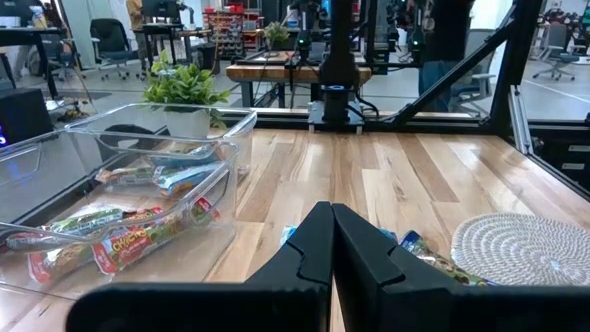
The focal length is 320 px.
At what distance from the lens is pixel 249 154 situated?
567 millimetres

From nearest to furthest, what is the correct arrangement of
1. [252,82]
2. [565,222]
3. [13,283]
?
1. [13,283]
2. [565,222]
3. [252,82]

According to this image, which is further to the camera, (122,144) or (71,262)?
(122,144)

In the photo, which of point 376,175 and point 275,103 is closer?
point 376,175

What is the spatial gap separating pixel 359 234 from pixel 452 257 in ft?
1.04

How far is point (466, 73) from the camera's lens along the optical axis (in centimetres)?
69.2

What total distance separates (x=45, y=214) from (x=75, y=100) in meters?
3.94

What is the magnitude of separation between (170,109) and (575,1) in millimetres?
5015

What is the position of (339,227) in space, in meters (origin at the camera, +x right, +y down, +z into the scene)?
(0.012, 0.016, 0.085)

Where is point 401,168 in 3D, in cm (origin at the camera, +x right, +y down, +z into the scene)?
(18.6, 0.4, 55.7)

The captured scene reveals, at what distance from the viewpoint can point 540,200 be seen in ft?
1.48

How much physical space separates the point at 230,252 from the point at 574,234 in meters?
0.40

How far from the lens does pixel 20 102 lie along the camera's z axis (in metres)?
2.88

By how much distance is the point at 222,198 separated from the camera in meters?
0.36

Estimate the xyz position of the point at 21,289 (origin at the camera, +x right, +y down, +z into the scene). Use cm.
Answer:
(-26.3, 11.9, 32.0)

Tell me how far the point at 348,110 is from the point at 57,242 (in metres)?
0.58

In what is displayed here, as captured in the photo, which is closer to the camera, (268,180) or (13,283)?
(13,283)

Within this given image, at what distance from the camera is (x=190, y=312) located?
34mm

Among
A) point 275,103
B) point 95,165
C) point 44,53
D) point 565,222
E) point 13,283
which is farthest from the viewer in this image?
point 44,53

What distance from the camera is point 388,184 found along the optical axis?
19.78 inches

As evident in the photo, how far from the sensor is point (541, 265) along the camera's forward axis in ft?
1.06

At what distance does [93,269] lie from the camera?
1.095 ft

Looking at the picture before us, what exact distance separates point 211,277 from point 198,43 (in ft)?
16.41
